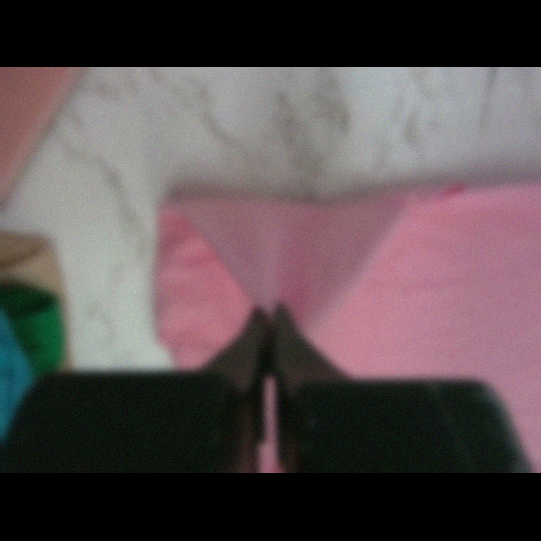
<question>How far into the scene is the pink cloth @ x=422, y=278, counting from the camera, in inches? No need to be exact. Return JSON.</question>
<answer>{"answer_in": 13}</answer>
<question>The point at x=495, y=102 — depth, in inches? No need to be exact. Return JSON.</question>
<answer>{"answer_in": 12}</answer>
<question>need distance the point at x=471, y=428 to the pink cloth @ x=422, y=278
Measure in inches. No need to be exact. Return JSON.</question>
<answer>{"answer_in": 13}</answer>
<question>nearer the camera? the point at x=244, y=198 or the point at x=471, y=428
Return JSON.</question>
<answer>{"answer": "point at x=471, y=428"}</answer>
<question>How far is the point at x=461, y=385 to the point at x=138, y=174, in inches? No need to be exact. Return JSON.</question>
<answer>{"answer_in": 11}</answer>
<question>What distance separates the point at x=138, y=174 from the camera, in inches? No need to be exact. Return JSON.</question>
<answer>{"answer_in": 11}</answer>
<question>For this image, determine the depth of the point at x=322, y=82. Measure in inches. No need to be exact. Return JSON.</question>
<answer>{"answer_in": 11}</answer>
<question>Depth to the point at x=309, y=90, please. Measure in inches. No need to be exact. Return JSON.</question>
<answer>{"answer_in": 11}</answer>
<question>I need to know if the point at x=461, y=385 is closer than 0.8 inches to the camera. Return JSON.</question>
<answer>{"answer": false}</answer>
